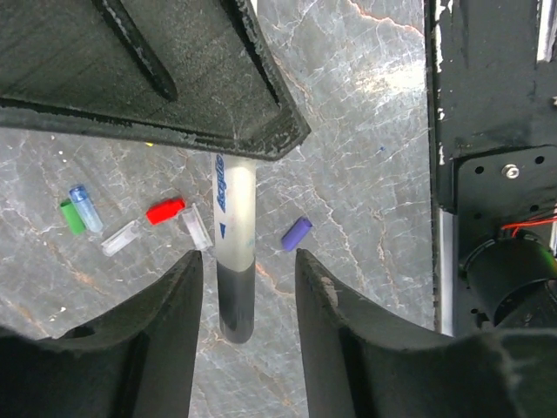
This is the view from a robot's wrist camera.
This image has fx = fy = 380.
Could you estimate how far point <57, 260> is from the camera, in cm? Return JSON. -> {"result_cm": 35.7}
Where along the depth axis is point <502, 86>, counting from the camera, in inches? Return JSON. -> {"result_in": 10.5}
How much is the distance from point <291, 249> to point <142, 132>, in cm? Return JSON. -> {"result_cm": 25.8}
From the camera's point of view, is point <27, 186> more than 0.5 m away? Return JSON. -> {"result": false}
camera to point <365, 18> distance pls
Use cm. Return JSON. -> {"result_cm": 25.0}
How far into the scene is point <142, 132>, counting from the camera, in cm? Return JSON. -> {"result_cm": 7.9}
